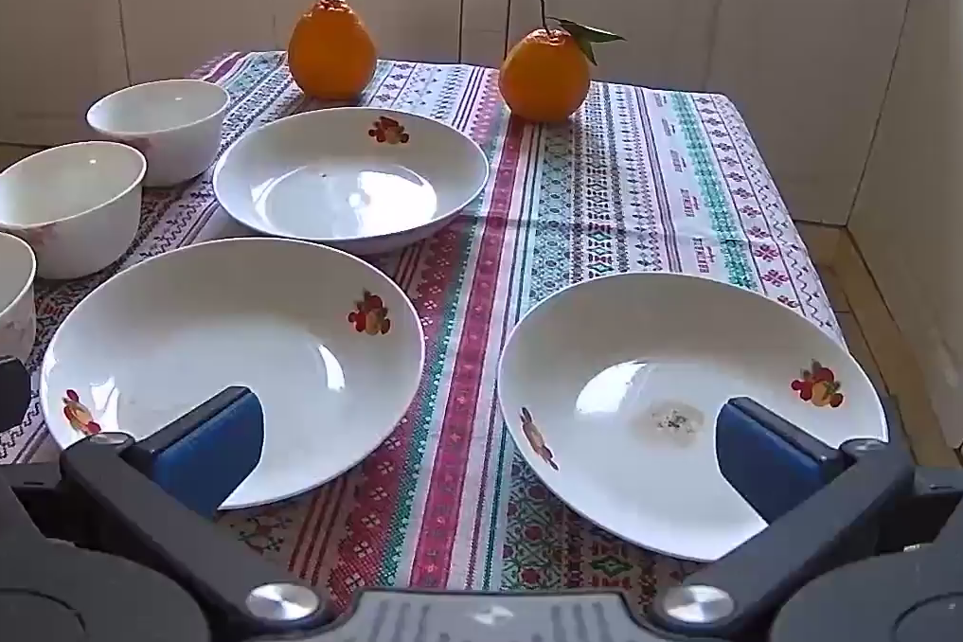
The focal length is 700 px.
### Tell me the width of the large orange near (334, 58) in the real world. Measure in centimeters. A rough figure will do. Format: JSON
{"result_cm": 8}

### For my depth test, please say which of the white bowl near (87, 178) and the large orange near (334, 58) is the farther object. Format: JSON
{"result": "large orange"}

